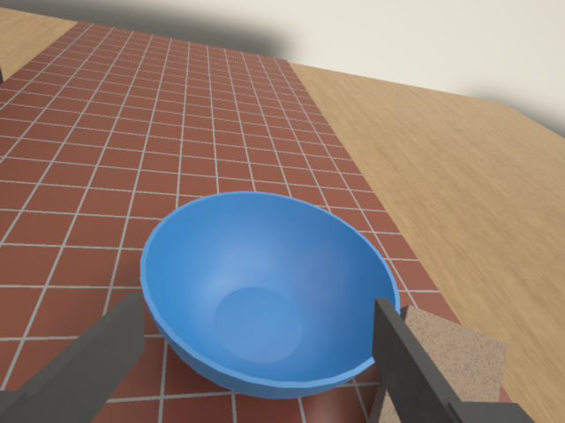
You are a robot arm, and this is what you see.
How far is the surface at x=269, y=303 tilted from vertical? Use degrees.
90

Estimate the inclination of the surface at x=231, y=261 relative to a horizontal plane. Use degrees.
42

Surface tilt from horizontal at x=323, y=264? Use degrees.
57

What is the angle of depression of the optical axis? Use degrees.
35

